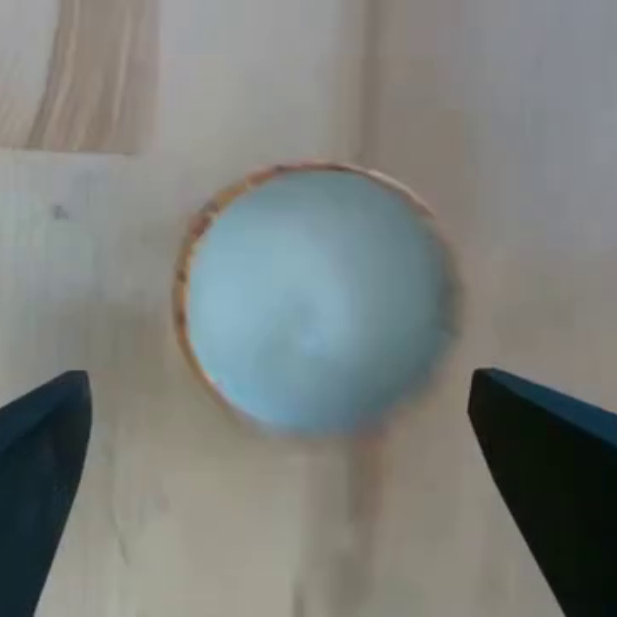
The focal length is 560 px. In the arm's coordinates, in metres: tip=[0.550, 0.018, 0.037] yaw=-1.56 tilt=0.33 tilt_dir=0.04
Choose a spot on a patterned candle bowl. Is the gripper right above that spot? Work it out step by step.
Patterned candle bowl: at (319, 290)
Spot straight below the gripper: (284, 379)
Error right in the picture ~ 0.008 m
Error up in the picture ~ 0.023 m
Picture right, in the arm's axes = (cos(yaw), sin(yaw)) = (cos(-1.56), sin(-1.56)) = (0.011, -1.000)
Picture up, in the arm's axes = (-sin(yaw), cos(yaw)) = (1.000, 0.011)
Move = error right * picture right + error up * picture up = 0.008 * (0.011, -1.000) + 0.023 * (1.000, 0.011) = (0.023, -0.008) m
New position = tip + move = (0.550, 0.018) + (0.023, -0.008) = (0.573, 0.010) m
Distance to move = sqrt(0.023**2 + (-0.008)**2) = 0.024 m
Lined up (within 0.02 m)? 0.024 >= 0.02, so no
